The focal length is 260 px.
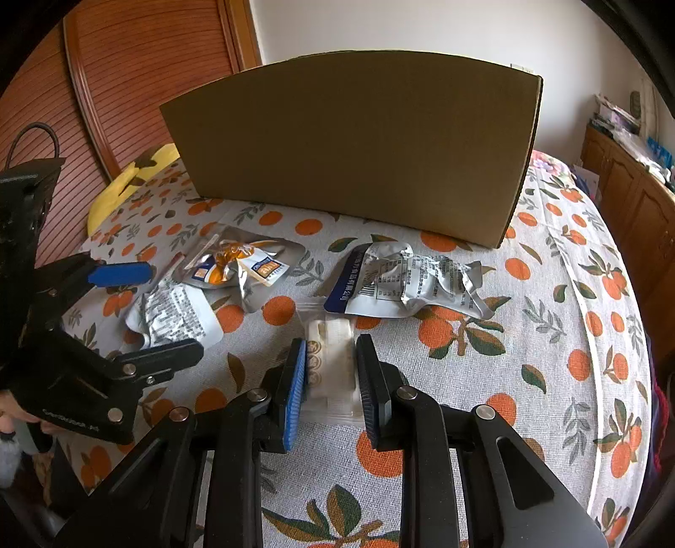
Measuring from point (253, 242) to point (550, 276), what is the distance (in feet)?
0.72

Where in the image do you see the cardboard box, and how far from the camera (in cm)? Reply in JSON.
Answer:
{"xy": [359, 148], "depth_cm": 14.6}

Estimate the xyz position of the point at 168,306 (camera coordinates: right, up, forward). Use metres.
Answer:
(-0.099, -0.017, 0.137)

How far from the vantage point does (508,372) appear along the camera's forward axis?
0.340 feet

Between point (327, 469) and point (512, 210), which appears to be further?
point (512, 210)

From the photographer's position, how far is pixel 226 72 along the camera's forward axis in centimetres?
78.0

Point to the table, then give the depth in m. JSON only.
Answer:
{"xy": [549, 337], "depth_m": 0.108}

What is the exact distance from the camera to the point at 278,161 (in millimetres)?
179

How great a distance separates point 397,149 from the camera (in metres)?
0.14

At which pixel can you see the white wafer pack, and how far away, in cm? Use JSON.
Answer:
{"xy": [330, 358], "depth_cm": 11.0}

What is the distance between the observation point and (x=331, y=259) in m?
0.17

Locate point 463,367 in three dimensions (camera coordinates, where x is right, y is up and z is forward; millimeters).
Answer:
(66, -44, 111)

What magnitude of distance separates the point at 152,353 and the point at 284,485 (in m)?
0.09

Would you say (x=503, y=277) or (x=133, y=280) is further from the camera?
(x=133, y=280)

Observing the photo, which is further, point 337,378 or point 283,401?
point 337,378

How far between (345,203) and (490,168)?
0.349 feet

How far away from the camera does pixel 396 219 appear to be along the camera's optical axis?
0.584 feet

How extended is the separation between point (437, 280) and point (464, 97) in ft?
0.32

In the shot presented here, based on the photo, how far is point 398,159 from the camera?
0.460 feet

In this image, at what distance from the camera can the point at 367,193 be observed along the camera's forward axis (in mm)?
171
